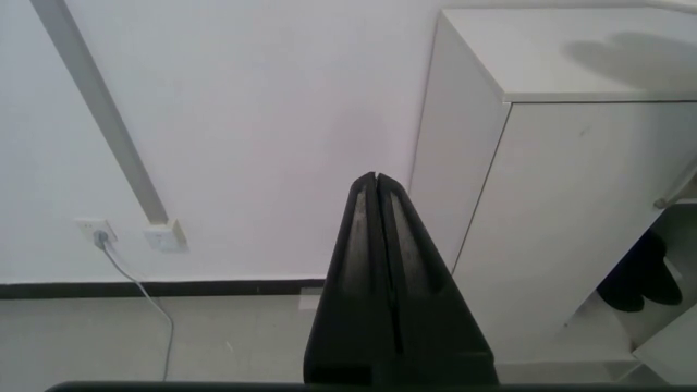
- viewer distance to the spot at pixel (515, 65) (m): 0.325
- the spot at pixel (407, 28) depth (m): 0.487
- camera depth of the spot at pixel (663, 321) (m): 0.594
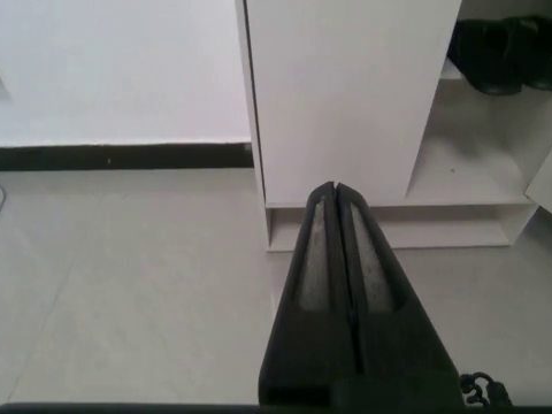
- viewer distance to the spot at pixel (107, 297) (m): 0.608
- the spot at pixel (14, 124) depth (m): 0.739
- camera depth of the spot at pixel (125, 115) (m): 0.720
